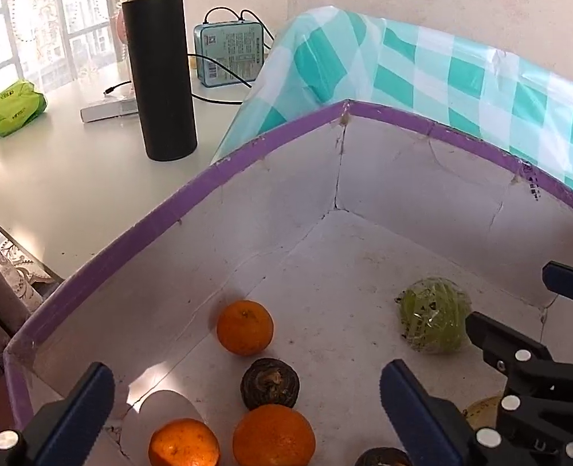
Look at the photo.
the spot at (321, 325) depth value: 25.8 centimetres.
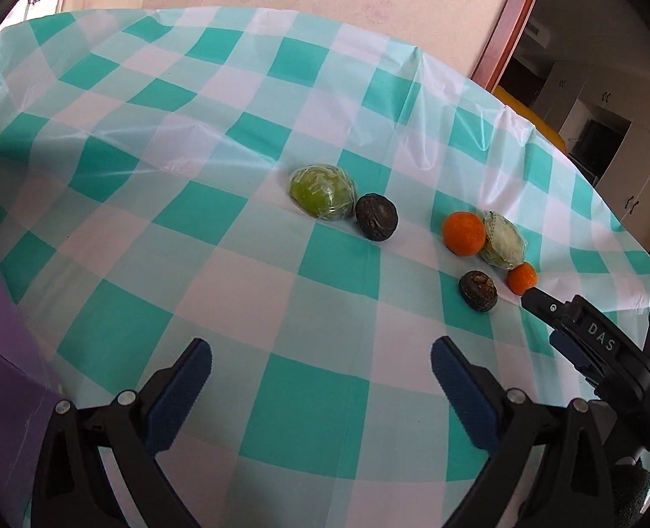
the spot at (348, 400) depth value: 12.8 centimetres.
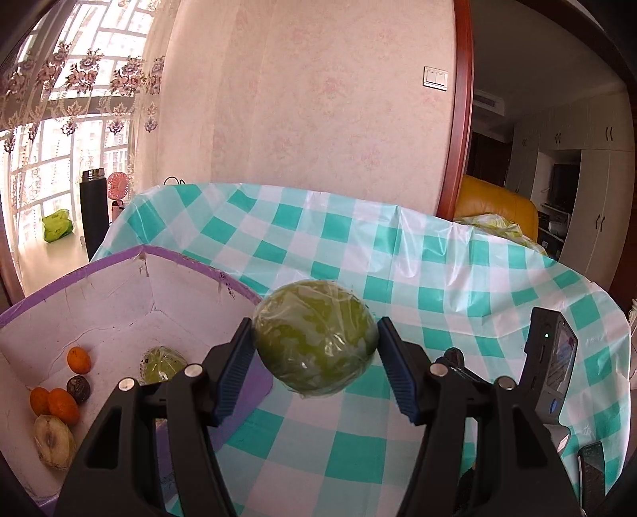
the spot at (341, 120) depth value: 79.6 centimetres.
